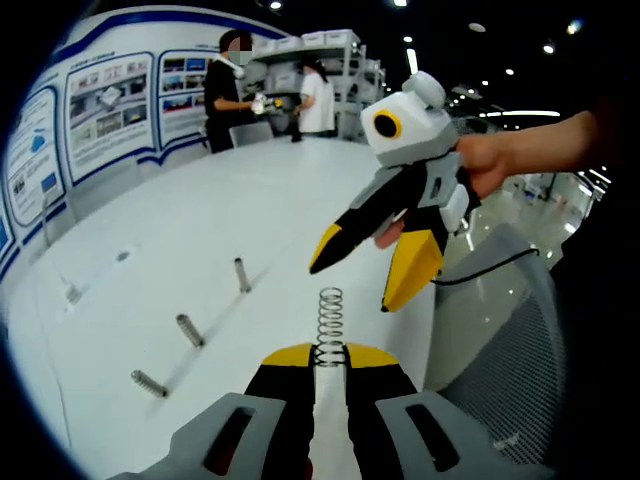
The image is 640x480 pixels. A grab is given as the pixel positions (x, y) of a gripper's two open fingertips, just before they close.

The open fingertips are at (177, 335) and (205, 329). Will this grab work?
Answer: Yes

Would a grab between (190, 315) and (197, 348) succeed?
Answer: Yes

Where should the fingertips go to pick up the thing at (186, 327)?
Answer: [[180, 342], [202, 322]]

